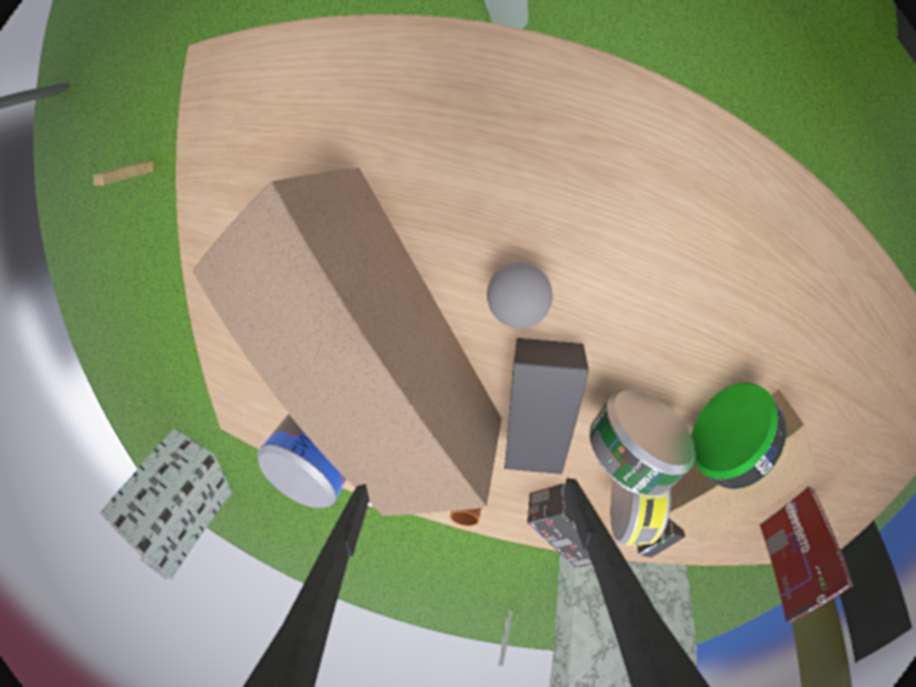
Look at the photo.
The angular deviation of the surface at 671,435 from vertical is 0°.
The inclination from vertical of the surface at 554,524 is 89°.
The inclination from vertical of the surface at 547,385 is 90°.
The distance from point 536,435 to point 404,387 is 124 mm.
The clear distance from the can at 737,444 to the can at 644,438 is 12 mm.
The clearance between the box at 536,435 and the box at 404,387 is 7 mm.
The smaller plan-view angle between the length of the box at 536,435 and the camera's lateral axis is 89°.
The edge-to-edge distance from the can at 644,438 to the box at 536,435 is 11 mm.
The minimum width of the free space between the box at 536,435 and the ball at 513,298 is 21 mm.
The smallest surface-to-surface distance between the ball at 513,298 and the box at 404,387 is 42 mm.
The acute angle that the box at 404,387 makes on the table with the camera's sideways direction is 62°.
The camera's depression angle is 58°.
